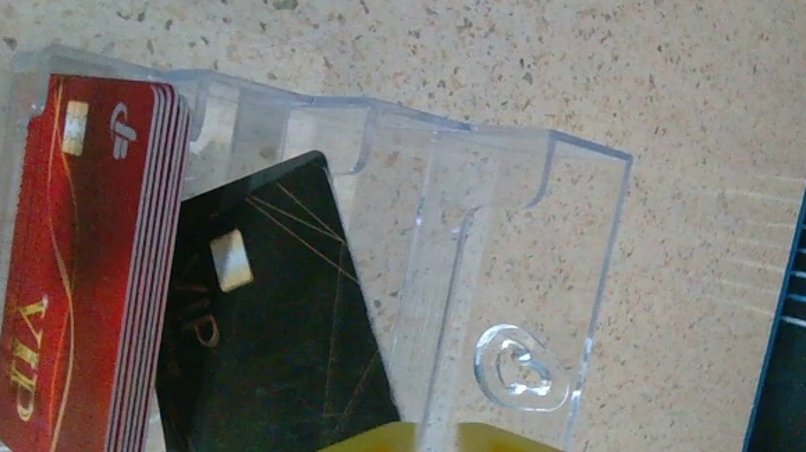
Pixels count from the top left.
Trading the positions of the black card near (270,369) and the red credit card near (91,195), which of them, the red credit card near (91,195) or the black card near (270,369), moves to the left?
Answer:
the black card
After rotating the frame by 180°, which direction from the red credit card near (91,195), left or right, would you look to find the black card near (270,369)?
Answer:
left
